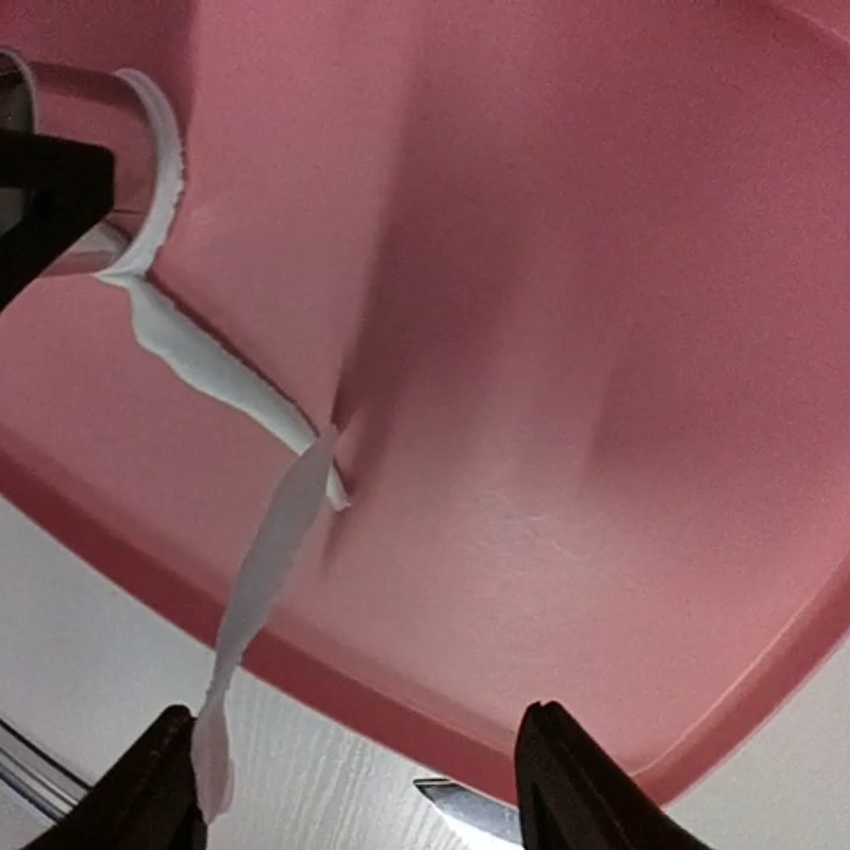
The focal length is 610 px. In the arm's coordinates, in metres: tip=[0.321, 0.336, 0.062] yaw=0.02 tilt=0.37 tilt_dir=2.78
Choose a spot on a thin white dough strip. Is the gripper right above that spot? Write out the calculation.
Thin white dough strip: at (215, 363)
Going straight down, the gripper lands at: (463, 552)
Offset right in the image: about -0.067 m
Offset up in the image: about 0.044 m
Image right, in the arm's axes = (cos(yaw), sin(yaw)) = (cos(0.02), sin(0.02)) = (1.000, 0.020)
Image up, in the arm's axes = (-sin(yaw), cos(yaw)) = (-0.020, 1.000)
Move = offset right * image right + offset up * image up = -0.067 * (1.000, 0.020) + 0.044 * (-0.020, 1.000) = (-0.068, 0.043) m
New position = tip + move = (0.321, 0.336) + (-0.068, 0.043) = (0.253, 0.379) m
Length of the move = sqrt((-0.068)^2 + 0.043^2) = 0.080 m
Lined up (within 0.02 m)? 0.080 >= 0.02, so no
